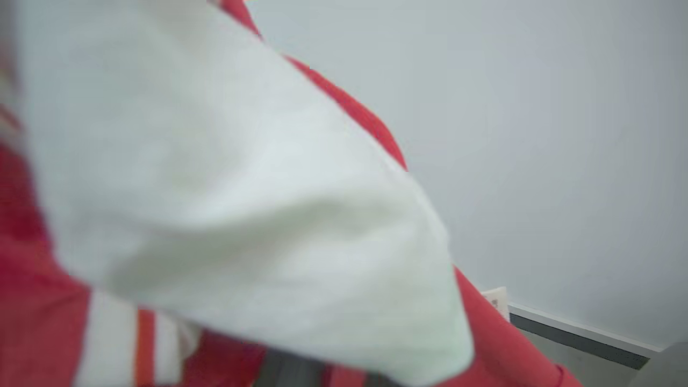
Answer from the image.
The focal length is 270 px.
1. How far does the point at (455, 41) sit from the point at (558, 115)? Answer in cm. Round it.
Somewhere around 23 centimeters.
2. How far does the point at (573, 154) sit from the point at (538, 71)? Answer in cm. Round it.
Somewhere around 16 centimeters.
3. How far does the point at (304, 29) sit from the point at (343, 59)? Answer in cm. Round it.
Somewhere around 14 centimeters.
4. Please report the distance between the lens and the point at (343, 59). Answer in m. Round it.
That's 0.64 meters.
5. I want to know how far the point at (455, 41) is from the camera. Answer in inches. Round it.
It's roughly 19 inches from the lens.
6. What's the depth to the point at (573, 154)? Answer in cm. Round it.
I'd say 45 centimeters.
